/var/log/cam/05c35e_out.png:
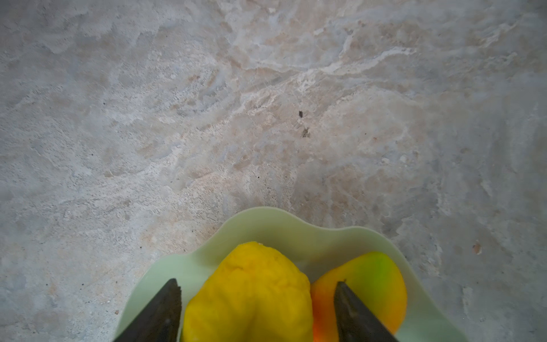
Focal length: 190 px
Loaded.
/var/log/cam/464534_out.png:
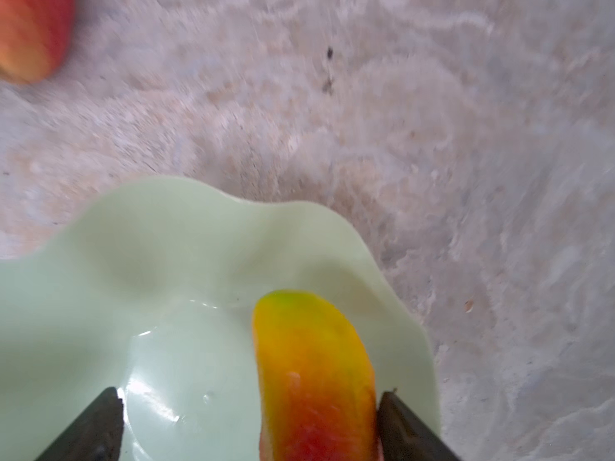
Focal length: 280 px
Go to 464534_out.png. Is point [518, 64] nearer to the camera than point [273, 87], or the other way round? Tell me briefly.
Point [273, 87], by the look of it.

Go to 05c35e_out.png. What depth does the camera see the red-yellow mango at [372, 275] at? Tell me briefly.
Around 3.9 inches.

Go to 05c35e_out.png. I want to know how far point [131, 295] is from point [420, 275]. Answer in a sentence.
That's roughly 10.2 inches.

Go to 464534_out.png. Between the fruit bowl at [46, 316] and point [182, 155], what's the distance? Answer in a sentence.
The distance is about 3.9 inches.

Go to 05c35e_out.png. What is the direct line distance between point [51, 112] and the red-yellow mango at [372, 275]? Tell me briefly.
Approximately 12.6 inches.

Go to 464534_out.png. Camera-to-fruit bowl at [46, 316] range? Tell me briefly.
Roughly 4.0 inches.

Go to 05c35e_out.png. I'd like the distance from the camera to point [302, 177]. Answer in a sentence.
The camera is 7.1 inches from point [302, 177].

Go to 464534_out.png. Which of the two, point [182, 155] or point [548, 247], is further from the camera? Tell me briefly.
Point [548, 247].

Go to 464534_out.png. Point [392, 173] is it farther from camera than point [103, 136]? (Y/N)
Y

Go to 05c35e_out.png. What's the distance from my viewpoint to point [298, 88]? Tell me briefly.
7.5 inches or so.

